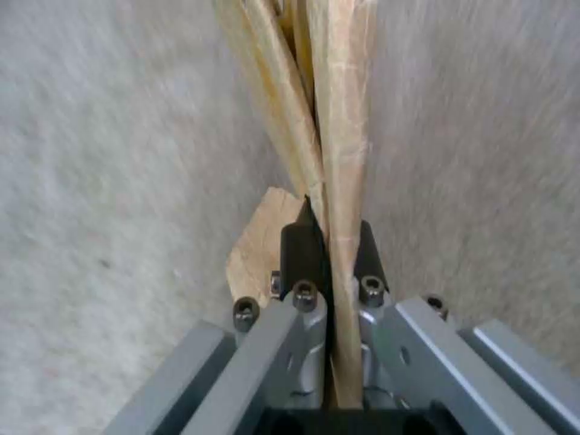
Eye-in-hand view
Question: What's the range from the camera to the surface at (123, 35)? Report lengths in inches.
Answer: Around 7.9 inches.

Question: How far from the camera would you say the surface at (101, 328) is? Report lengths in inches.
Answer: Around 7.6 inches.

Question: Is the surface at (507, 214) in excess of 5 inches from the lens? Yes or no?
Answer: Yes.

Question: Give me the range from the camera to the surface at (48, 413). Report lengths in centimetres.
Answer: Around 19.6 centimetres.

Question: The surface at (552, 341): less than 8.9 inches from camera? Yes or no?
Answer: Yes.

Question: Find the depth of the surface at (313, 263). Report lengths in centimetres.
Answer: Around 10.7 centimetres.

